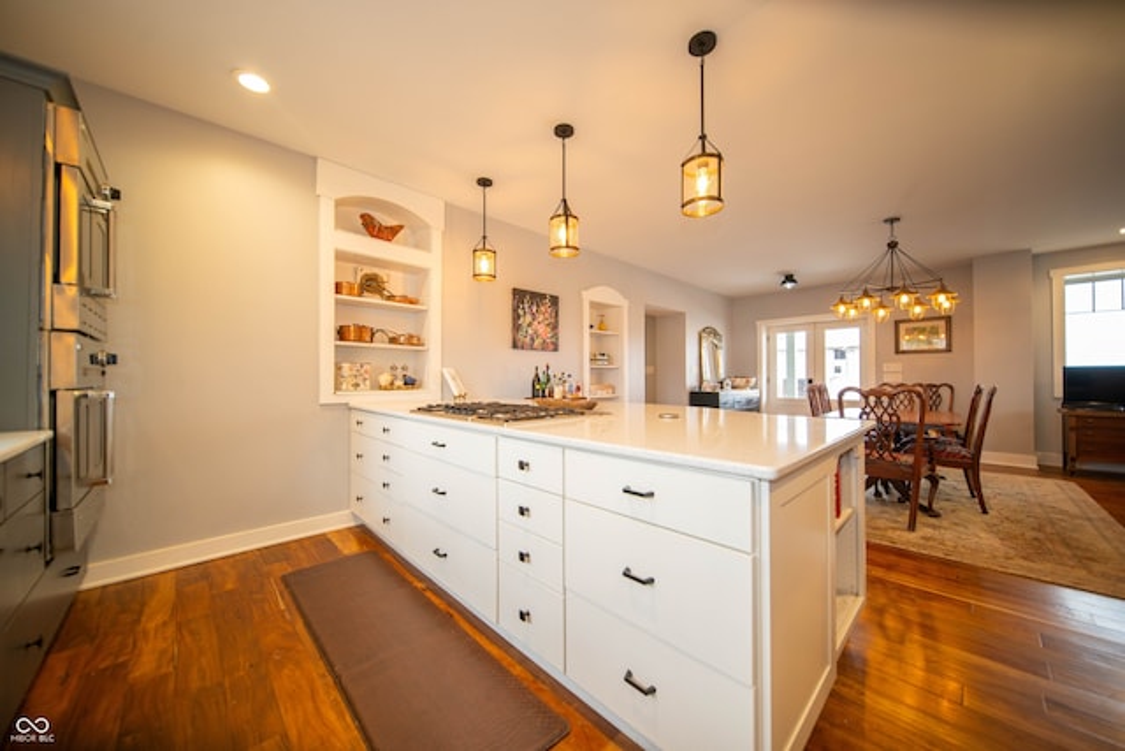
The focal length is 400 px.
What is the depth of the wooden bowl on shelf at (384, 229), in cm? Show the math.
Endpoints: (358, 215), (402, 230)
Physical size ≈ 35.3 cm
Apparent size = √((402 − 358)² + (230 − 215)²) = 46 px
Distance from the camera = focal length × physical size ÷ apparent size = 400 × 35.3 ÷ 46 = 307.0 cm
